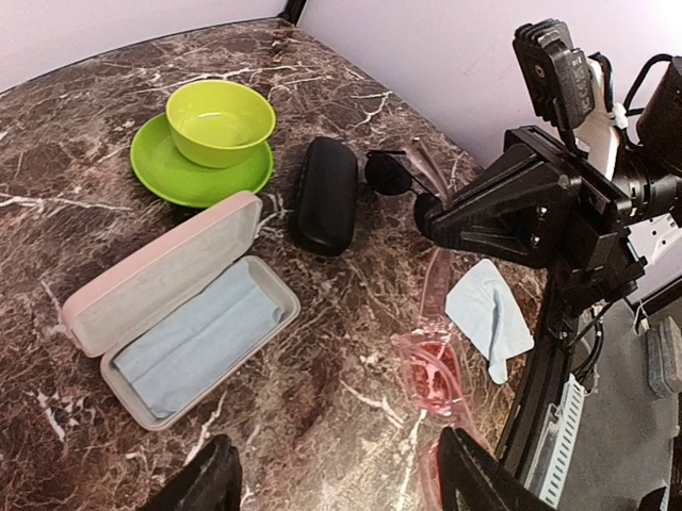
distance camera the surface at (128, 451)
Close to 203 millimetres.

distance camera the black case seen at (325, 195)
Close to 360 millimetres.

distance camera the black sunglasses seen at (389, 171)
Close to 418 millimetres.

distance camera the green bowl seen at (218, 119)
Close to 381 millimetres.

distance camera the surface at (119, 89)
Close to 376 millimetres.

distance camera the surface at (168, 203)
Close to 323 millimetres.

